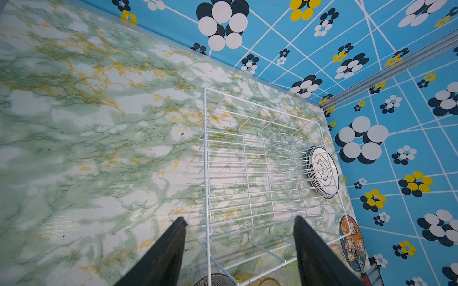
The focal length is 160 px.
Along the approach direction, how far must the gripper still advance to reach the rack @ (256, 140)?
A) 406 mm
B) 265 mm
C) 623 mm
-> A
The rack @ (256, 140), left or right of the fingertips, and how much?
A) right: 65 mm
B) left: 65 mm
-> A
